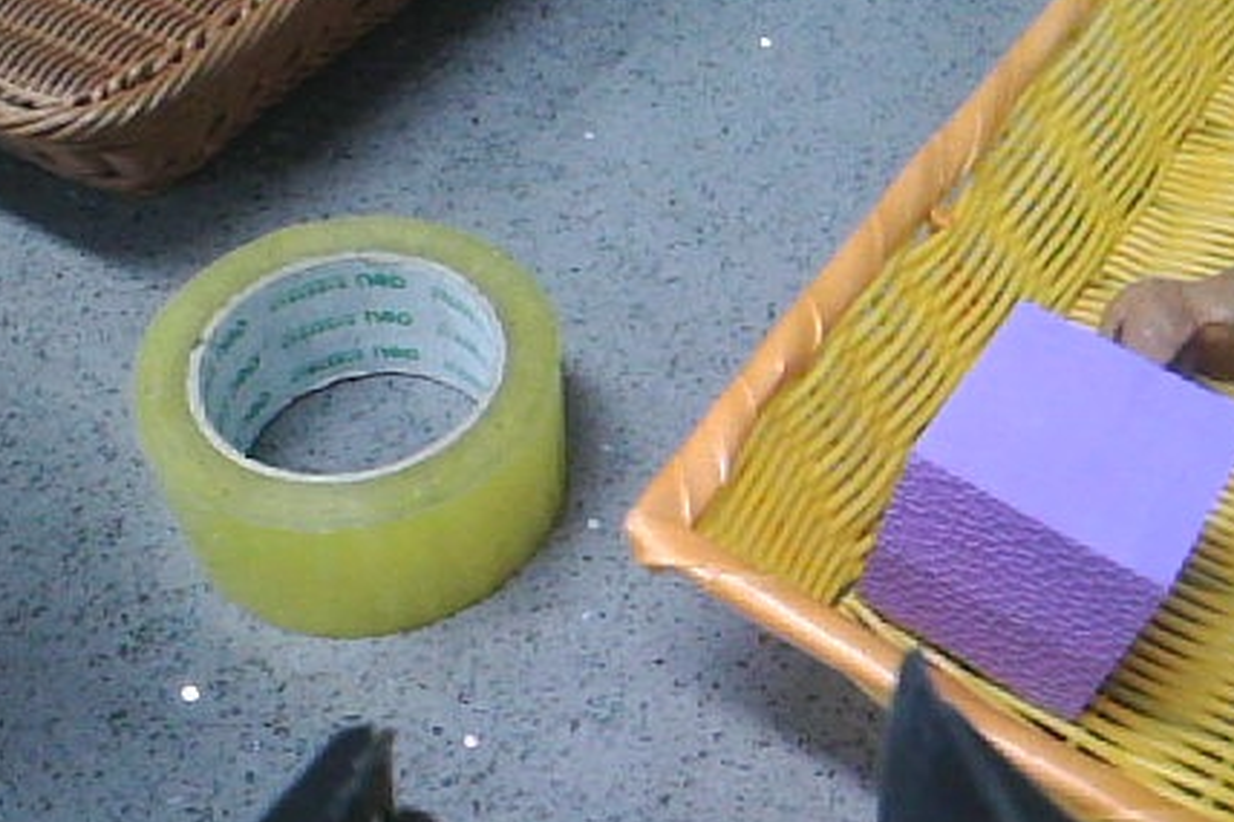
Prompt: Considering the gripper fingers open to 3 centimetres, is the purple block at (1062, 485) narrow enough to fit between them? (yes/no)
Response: no

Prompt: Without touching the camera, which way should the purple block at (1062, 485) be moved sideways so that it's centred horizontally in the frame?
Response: left

